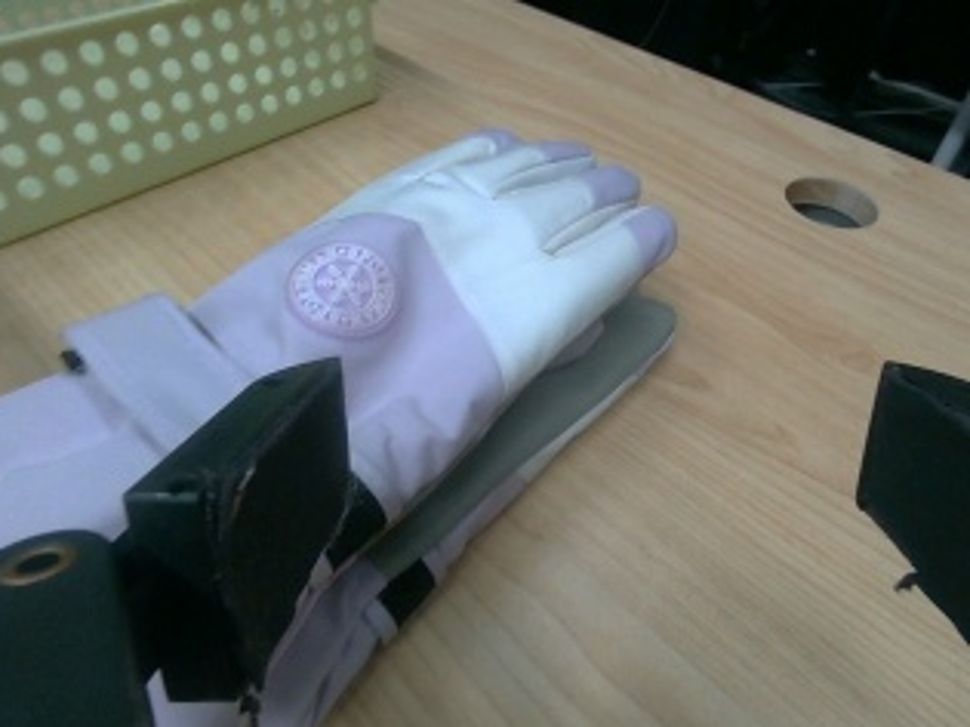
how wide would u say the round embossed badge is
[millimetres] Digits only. 28
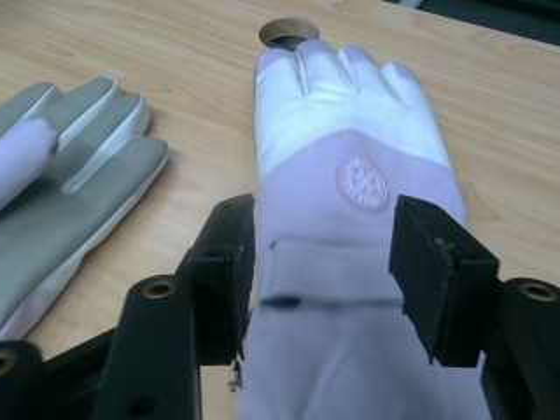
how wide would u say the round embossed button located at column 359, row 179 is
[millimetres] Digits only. 28
